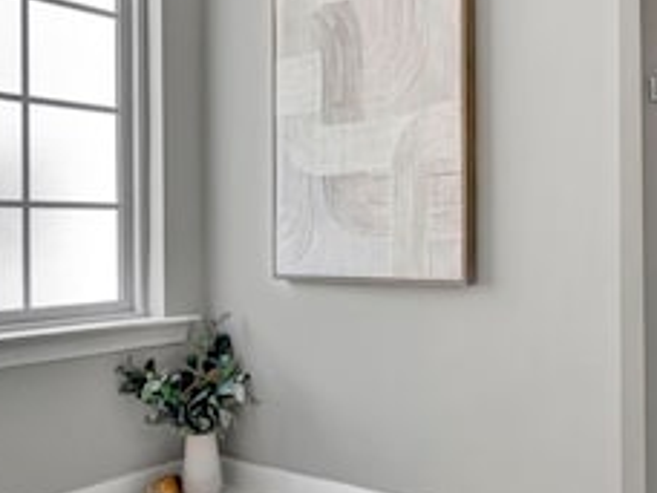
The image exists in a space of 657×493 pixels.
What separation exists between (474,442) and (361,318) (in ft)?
1.43

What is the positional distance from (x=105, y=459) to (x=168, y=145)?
89 centimetres

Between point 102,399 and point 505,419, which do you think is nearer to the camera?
point 505,419

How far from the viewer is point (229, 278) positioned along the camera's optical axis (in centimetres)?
240

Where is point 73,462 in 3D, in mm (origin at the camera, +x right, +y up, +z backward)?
(-639, -556, -2135)

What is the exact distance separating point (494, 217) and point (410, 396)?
19.7 inches

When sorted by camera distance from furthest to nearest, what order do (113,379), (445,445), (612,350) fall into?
(113,379) > (445,445) > (612,350)

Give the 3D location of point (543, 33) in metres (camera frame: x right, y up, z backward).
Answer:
(0.47, 0.46, -1.68)

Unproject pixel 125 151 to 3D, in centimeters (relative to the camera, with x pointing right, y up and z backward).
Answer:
(-56, 27, -235)

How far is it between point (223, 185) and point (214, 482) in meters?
0.85

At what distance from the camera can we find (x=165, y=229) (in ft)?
7.74

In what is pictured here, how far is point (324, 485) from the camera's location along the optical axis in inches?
83.3

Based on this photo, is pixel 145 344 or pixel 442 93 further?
pixel 145 344

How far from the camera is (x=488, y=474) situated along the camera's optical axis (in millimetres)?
1788

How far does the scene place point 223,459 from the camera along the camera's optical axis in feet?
7.81

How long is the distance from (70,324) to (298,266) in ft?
2.03

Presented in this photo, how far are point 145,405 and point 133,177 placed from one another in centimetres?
64

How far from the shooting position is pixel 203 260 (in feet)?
8.07

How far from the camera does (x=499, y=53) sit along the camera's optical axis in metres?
1.75

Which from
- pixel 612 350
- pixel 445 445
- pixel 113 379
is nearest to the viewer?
pixel 612 350

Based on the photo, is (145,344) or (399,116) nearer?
(399,116)

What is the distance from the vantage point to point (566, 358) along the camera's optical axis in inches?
65.2

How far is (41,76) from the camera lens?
2187mm
